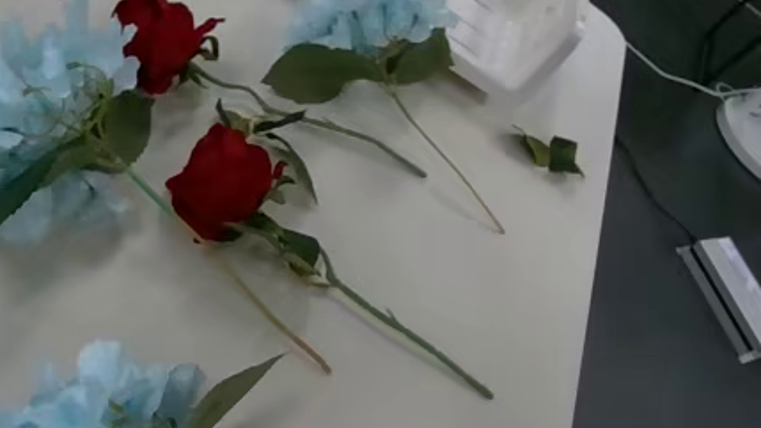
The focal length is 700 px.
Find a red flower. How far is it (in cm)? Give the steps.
Position in the image: (165, 38)
Edge pixels: (116, 6), (189, 59)
Size in the image = √((189 − 116)² + (59 − 6)²) = 90 px
True size ≈ 6.6 cm
Distance from the camera = focal length × true size ÷ size in the image = 700 × 6.6 ÷ 90 = 51.3 cm
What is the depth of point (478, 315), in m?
0.618
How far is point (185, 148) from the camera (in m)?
0.559
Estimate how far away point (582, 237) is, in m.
0.746
